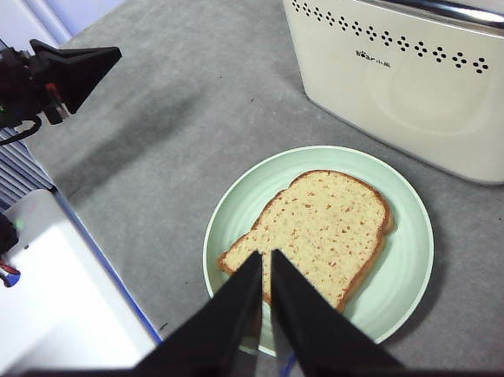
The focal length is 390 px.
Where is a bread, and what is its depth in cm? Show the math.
Pixel: (330, 220)
Edges: (265, 205), (364, 277)
Apparent span = √((364 − 265)² + (277 − 205)²) = 122 px
Real span ≈ 11.3 cm
Depth = focal length × real span ÷ apparent span = 390 × 11.3 ÷ 122 = 36.1 cm
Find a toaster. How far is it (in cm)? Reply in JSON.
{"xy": [416, 51], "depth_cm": 27.3}
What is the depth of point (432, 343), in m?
0.29
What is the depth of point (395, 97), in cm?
32.4
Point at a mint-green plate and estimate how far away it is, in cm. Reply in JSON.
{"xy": [388, 298], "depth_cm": 31.8}
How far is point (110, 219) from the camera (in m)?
0.45
